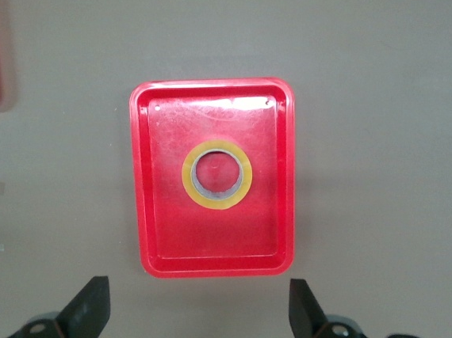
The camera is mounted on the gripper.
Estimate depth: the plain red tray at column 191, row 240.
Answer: 21.7 inches.
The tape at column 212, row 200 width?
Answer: 4.4 inches.
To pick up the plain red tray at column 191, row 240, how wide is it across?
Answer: 10.3 inches.
